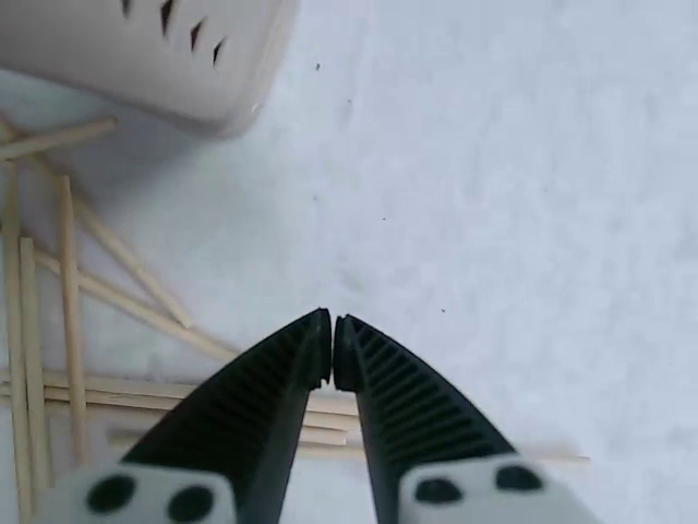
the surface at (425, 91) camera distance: 17.4 cm
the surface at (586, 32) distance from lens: 16.8 cm
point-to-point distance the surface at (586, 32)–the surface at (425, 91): 5.7 cm
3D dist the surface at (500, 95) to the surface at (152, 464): 15.4 cm
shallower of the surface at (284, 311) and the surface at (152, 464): the surface at (152, 464)
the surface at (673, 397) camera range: 18.7 cm
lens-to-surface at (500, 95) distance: 17.3 cm
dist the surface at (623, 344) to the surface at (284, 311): 12.9 cm
